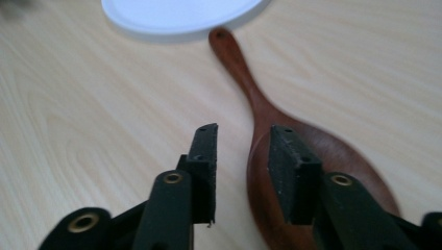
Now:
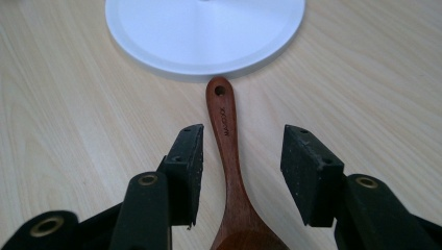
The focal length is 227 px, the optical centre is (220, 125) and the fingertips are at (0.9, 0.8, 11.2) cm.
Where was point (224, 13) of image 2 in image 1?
out of view
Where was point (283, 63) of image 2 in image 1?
[272, 10]
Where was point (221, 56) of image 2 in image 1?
[212, 12]
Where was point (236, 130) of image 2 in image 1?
[244, 61]
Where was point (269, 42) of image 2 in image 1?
out of view
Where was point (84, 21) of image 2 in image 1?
[84, 21]
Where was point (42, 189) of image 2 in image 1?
[69, 151]
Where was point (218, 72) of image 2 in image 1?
[213, 24]
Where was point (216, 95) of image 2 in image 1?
[218, 38]
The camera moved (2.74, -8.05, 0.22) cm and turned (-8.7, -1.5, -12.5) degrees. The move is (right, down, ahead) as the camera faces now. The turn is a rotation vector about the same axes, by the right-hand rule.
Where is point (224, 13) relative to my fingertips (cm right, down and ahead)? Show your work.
Match in image 1: out of view, so can't triangulate
Depth by eye ≈ 22.6 cm
Right of the camera ≈ 0.5 cm
Down from the camera ≈ -11.3 cm
From the fingertips = (right, down, depth) - fingertips = (0.5, -11.3, 22.6) - (0.9, 0.8, 11.2) = (-0.4, -12.1, 11.4) cm
Between the fingers? no
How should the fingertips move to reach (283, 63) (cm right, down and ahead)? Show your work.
Match in image 1: (272, 10)
Lens distortion: small
With the camera's turn undone = (272, 10) rotated by (8.7, 1.5, 12.5) degrees = (313, -21)
Parallax in y = -21 - 63 = -84 px
Pixels from centre = -21 - 125 = -146 px
Depth = (focal length · move down - pixels from centre · move ahead) / parallax = (227 · (-8.05) - (-146) · 0.22) / (-84) = (-1827.35 - (-32.12)) / (-84) = -1795.23 / (-84) = 21.4 cm
Right of the camera = (x - centre x) · depth / focal length = (283 - 220) · 21.4 / 227 = 5.9 cm
Down from the camera = (y - centre y) · depth / focal length = (63 - 125) · 21.4 / 227 = -5.8 cm
From the fingertips = (right, down, depth) - fingertips = (5.9, -5.8, 21.4) - (0.9, 0.8, 11.2) = (5.0, -6.6, 10.2) cm
Between the fingers? no
